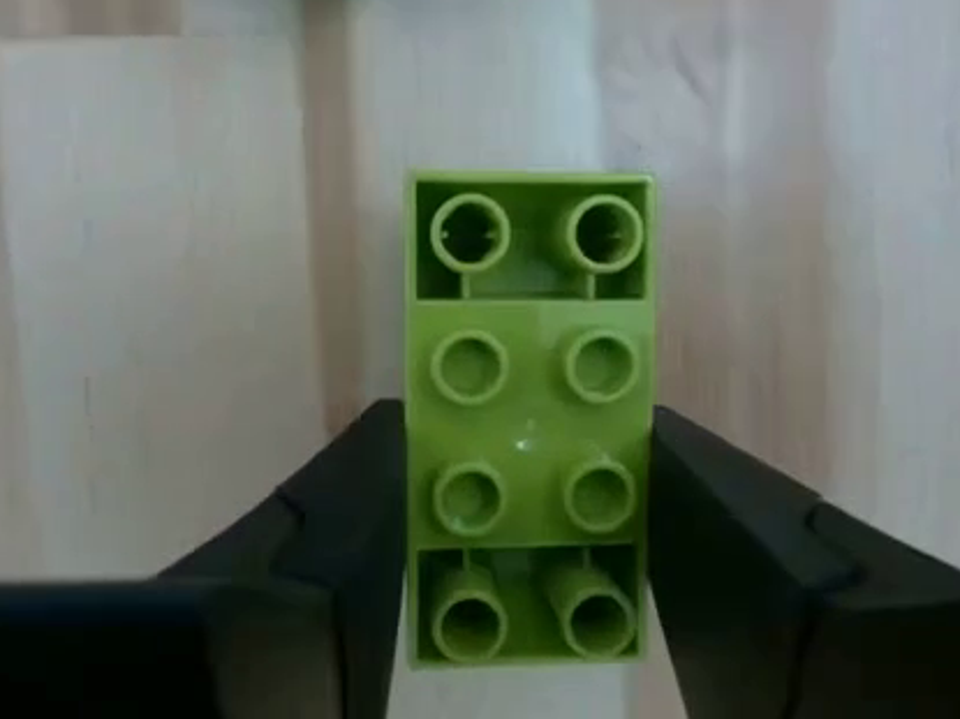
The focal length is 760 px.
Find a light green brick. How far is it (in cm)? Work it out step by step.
Pixel: (528, 442)
Edges: (530, 174), (530, 662)
Size in the image = 662 − 174 = 488 px
True size ≈ 6.3 cm
Depth = focal length × true size / size in the image = 760 × 6.3 / 488 = 9.8 cm
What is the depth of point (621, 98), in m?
0.114
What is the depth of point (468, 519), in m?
0.094
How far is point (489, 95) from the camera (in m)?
0.113
